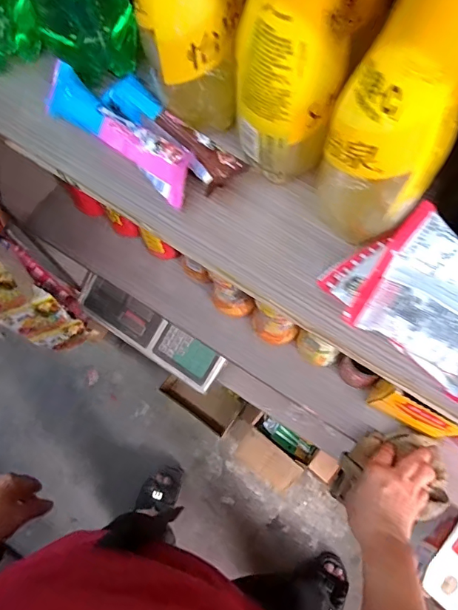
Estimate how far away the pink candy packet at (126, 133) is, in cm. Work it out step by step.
Endpoints: (51, 82), (186, 183)
Real size ≈ 12.3 cm
Size in the image = √((186 − 51)² + (183 − 82)²) = 169 px
Focal length ≈ 450 px
Distance from the camera = focal length × real size ÷ size in the image = 450 × 12.3 ÷ 169 = 32.8 cm
